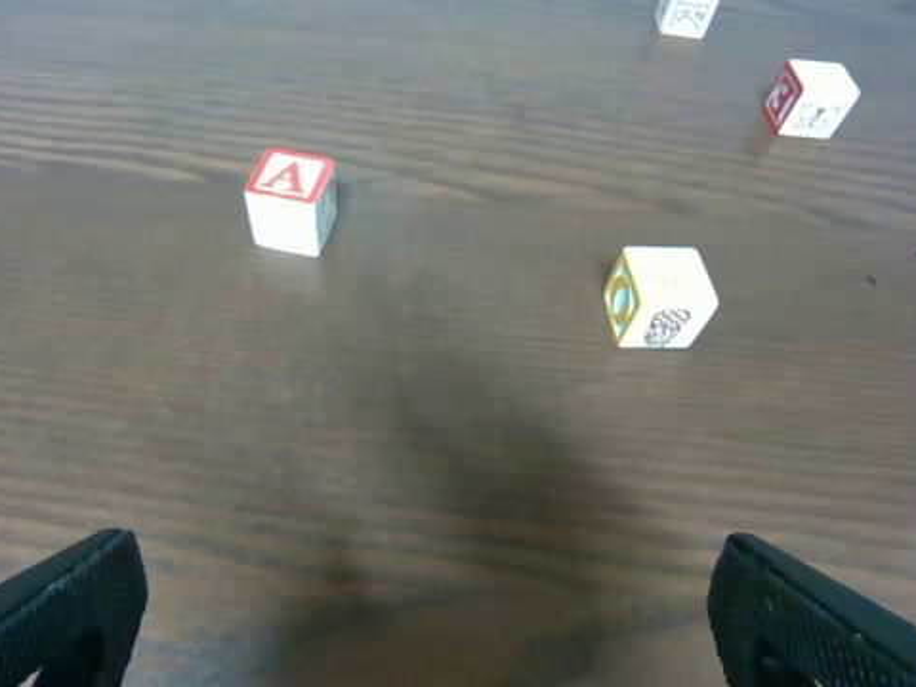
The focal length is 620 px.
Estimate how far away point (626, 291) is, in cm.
24.5
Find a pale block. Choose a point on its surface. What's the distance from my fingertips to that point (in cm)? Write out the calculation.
Where the fingertips would meet: pixel (417, 564), depth ≈ 9.5 cm
Pale block: pixel (661, 302), depth ≈ 23.0 cm
Ahead = object depth - fingertip depth = 23.0 - 9.5 = 13.5 cm
Right of the fingertips ≈ 8.9 cm
Down from the fingertips ≈ -4.9 cm
Straight-line distance = √(ahead² + right² + down²) = √(13.5² + 8.9² + (-4.9)²) = 16.9 cm
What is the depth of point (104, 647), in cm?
8.5
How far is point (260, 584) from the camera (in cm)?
19.1
